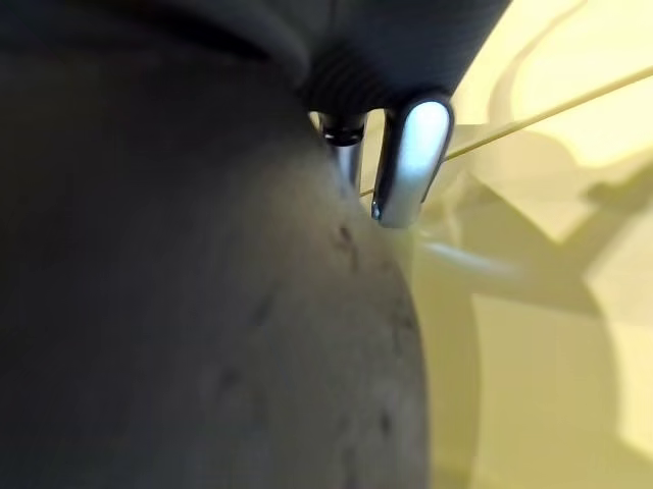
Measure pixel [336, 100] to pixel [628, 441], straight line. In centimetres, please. About 14.7 cm.
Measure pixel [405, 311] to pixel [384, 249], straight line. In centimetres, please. About 1.5 cm.
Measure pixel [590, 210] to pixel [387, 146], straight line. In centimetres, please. About 10.9 cm.
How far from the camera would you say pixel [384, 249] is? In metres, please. Around 0.075 m.
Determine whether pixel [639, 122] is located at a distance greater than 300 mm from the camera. No
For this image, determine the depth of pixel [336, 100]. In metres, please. About 0.074 m from the camera.
